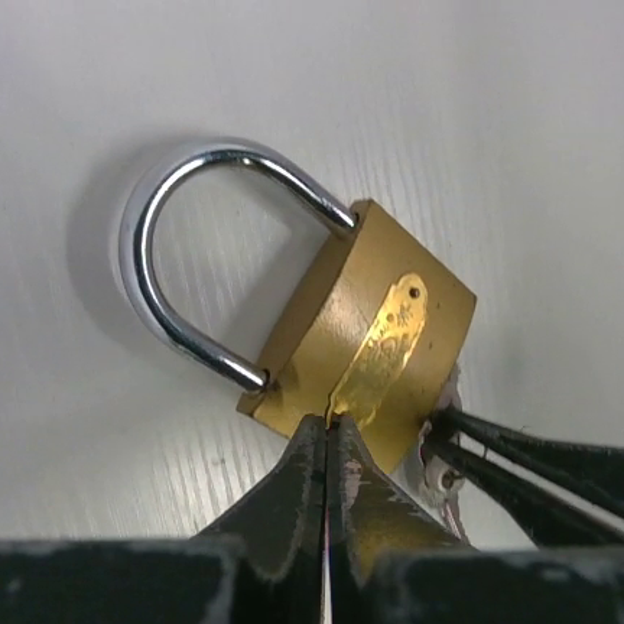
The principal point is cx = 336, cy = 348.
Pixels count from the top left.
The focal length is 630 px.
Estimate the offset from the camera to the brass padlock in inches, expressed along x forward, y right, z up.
[6.5, 0.2, -0.1]
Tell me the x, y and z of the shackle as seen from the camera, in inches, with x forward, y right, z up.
[6.0, -1.3, 1.9]
